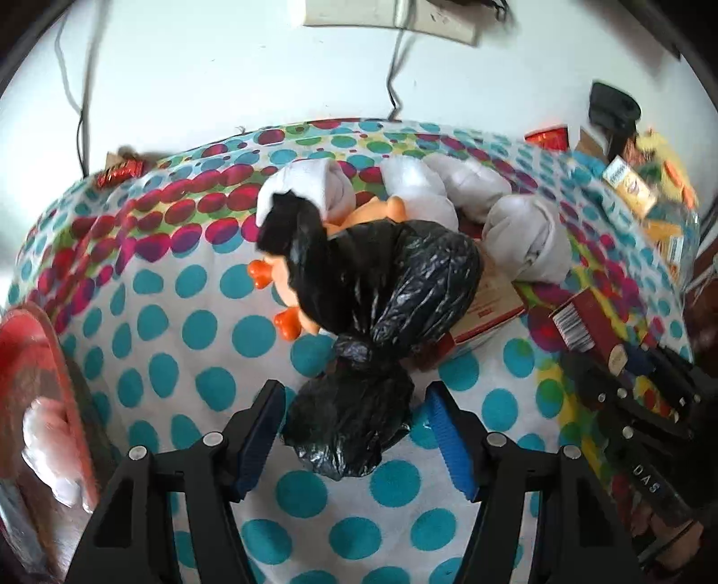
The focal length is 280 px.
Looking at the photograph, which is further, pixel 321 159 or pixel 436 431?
pixel 321 159

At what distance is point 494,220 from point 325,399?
0.461ft

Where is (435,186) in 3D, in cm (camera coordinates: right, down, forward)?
(5.0, -7.7, 15.5)

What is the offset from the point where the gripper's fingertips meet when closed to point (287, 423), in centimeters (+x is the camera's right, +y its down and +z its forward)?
(-2.4, 0.8, -3.6)

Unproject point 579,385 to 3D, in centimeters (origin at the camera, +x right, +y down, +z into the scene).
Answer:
(15.1, 5.0, 13.3)

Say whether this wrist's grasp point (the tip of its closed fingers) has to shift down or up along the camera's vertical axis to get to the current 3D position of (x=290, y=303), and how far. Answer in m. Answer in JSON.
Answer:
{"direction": "up", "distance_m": 0.037}

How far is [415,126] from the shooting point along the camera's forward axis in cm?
25.1

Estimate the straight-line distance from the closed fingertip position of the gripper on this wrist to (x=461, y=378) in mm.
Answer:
58

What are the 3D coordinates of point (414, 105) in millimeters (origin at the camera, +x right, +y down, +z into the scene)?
(68, -230, 243)

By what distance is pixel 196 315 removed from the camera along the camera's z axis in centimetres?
14.4

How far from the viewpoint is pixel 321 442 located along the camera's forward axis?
0.277 feet

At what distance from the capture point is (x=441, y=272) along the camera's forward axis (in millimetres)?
76

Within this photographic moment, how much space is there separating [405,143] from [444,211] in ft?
0.489

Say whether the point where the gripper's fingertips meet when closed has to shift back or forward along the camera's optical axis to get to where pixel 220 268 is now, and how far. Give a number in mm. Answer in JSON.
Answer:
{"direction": "forward", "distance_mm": 28}

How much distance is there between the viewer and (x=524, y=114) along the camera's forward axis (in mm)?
245

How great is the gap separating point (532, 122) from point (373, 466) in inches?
16.99

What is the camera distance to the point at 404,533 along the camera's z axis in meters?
0.100

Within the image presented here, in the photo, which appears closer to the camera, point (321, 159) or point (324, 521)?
point (324, 521)

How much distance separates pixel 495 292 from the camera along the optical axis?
10.9 cm

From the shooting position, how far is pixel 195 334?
5.47 inches

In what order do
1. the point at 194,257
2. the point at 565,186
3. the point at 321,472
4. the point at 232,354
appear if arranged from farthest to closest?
the point at 565,186 > the point at 194,257 > the point at 232,354 > the point at 321,472

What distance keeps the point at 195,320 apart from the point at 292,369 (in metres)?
0.067

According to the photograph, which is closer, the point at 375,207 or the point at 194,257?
the point at 375,207

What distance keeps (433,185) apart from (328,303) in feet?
0.394

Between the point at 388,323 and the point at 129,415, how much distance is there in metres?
0.156

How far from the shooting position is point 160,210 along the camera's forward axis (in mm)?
182

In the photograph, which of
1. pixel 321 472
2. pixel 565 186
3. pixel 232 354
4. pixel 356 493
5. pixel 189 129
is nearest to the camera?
pixel 321 472
